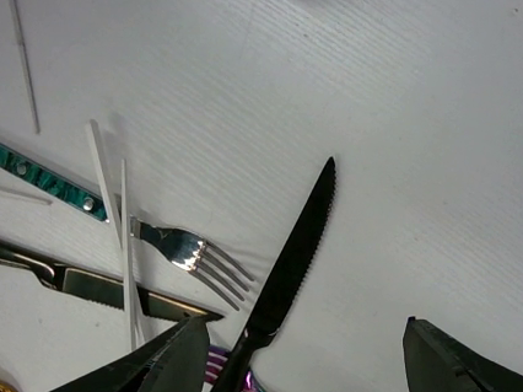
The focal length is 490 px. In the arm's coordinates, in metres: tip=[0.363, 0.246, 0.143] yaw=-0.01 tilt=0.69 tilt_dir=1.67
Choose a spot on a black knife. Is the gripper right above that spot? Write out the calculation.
Black knife: at (289, 257)
Spot straight below the gripper: (328, 256)
Offset right in the picture ≈ -0.023 m
Offset up in the picture ≈ 0.000 m
Picture right, in the arm's axes = (cos(yaw), sin(yaw)) = (cos(-0.01), sin(-0.01)) = (1.000, -0.010)
Picture up, in the arm's axes = (-sin(yaw), cos(yaw)) = (0.010, 1.000)
Move = offset right * picture right + offset up * picture up = -0.023 * (1.000, -0.010) + 0.000 * (0.010, 1.000) = (-0.023, 0.000) m
Target = tip + move = (0.363, 0.246) + (-0.023, 0.000) = (0.340, 0.246) m
Distance to move = sqrt((-0.023)^2 + 0.000^2) = 0.023 m
Lined up (within 0.02 m)? 0.023 >= 0.02, so no
